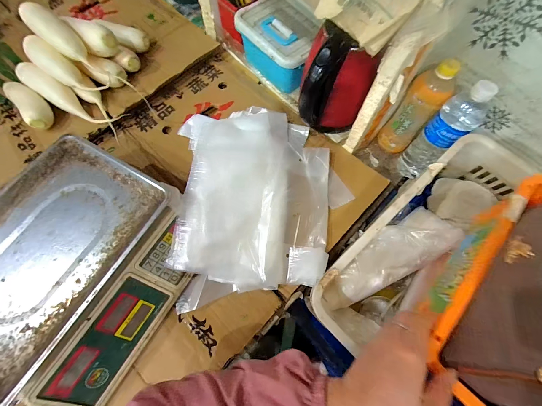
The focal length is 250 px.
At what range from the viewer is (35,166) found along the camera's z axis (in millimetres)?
431

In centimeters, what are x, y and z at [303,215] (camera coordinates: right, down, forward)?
(6.2, 2.5, 47.6)

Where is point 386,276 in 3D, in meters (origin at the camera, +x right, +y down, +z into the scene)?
(0.198, 0.126, 0.425)

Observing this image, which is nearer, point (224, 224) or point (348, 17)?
point (348, 17)

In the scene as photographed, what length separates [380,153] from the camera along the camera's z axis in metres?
0.58

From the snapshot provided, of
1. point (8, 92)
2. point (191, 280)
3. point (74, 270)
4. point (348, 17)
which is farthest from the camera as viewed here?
point (8, 92)

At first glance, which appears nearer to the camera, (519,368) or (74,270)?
(519,368)

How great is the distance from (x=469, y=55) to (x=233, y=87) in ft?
1.53

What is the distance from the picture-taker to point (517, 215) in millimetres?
296

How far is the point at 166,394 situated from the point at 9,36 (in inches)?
40.55

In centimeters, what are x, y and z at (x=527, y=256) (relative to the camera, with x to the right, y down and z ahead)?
(25.1, 5.2, 24.4)

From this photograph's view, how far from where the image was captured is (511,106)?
1.323ft

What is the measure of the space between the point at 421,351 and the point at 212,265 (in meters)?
0.31

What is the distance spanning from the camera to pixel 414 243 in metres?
0.43

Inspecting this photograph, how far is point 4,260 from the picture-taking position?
0.37m

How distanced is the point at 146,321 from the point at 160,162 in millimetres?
316

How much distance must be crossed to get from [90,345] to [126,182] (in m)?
0.25

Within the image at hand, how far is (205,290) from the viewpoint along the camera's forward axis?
0.44 meters

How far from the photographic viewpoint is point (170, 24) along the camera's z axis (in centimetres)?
68.9

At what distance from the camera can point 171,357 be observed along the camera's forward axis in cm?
40.0

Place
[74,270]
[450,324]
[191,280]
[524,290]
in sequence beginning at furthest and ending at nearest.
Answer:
[191,280] → [74,270] → [450,324] → [524,290]

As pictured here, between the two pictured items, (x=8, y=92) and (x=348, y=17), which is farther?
(x=8, y=92)

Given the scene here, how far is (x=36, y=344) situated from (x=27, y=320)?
0.04m
